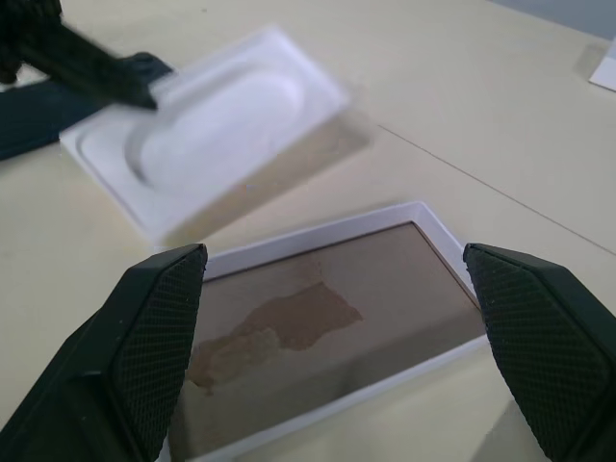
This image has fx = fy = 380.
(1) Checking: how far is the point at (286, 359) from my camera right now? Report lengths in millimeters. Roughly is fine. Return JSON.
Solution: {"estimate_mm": 171}
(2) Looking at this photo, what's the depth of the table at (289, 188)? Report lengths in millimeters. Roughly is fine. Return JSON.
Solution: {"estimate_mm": 243}
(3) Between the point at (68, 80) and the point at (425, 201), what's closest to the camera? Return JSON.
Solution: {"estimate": "point at (68, 80)"}
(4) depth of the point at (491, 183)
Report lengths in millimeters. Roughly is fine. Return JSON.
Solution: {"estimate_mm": 260}
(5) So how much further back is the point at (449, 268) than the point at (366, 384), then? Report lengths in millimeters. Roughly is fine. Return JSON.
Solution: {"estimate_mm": 48}
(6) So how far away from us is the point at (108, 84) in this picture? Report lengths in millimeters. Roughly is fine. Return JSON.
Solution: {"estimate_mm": 195}
